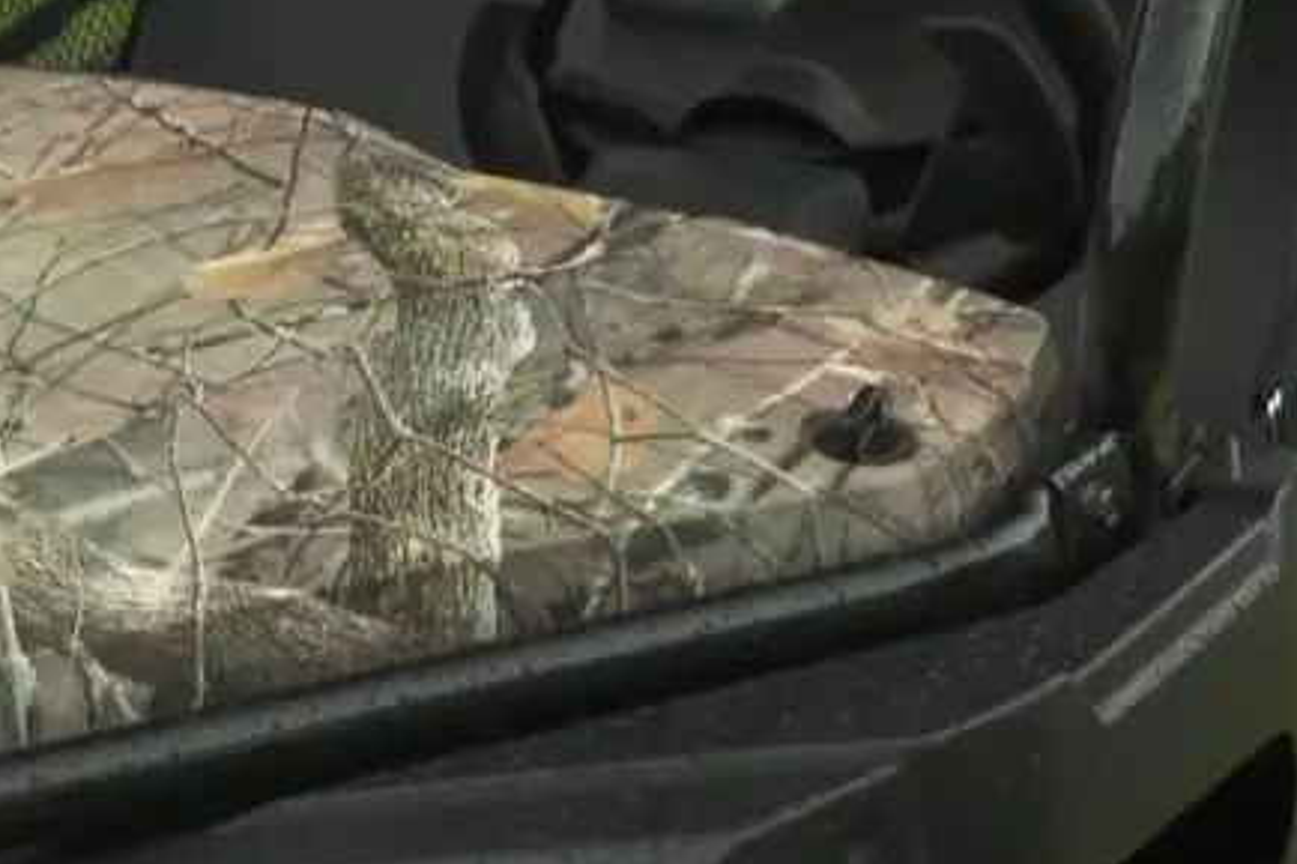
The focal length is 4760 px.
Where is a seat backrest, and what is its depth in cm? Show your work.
Location: (398, 13)
Opposite edges: (150, 1), (748, 31)
Apparent span = sqrt((748 - 150)^2 + (31 - 1)^2) = 599 px
Real span: about 44.5 cm
Depth = focal length * real span / apparent span = 4760 * 44.5 / 599 = 353.6 cm
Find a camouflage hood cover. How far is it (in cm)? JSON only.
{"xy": [25, 402], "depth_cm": 209.5}
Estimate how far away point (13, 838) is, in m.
1.90
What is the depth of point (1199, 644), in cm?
203.7
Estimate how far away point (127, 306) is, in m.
2.20
